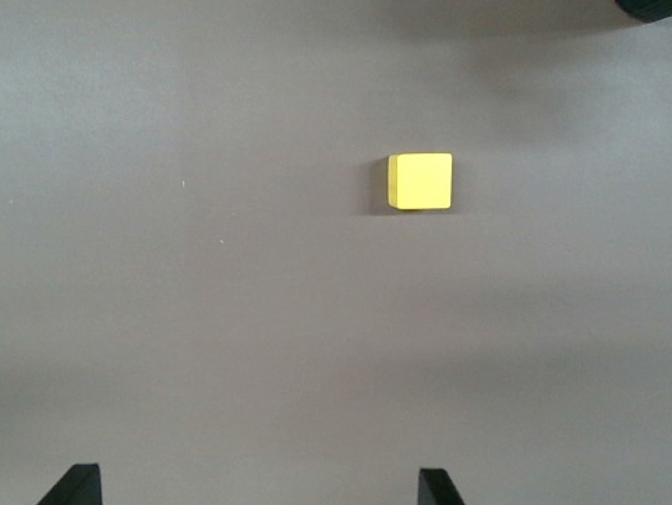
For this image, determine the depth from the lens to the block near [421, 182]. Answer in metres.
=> Looks like 0.500 metres.
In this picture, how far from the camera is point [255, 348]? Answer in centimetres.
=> Maybe 56.2 centimetres.
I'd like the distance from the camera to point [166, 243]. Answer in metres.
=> Roughly 0.539 metres.
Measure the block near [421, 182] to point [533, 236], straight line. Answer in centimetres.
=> My estimate is 14.8 centimetres.
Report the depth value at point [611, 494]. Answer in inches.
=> Somewhere near 24.3 inches.
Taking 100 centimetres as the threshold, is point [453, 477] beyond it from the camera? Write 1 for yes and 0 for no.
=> 0
